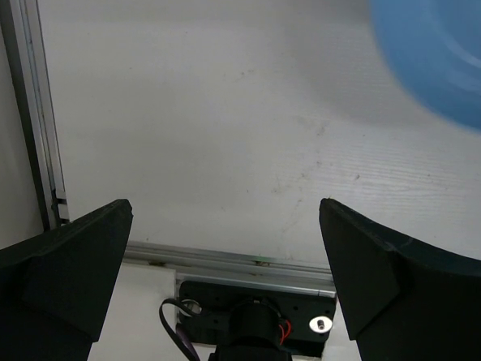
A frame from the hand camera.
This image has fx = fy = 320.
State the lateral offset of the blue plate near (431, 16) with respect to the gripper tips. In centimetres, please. right by 17.4 cm
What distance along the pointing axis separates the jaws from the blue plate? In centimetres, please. approximately 18.8 cm
